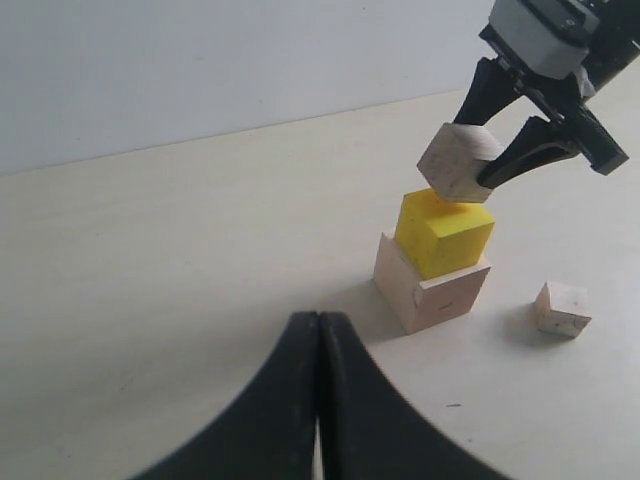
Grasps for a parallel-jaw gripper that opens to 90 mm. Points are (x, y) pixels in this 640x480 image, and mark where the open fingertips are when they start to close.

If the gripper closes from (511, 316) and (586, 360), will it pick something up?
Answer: No

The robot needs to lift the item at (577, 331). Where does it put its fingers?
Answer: [[522, 294], [596, 332]]

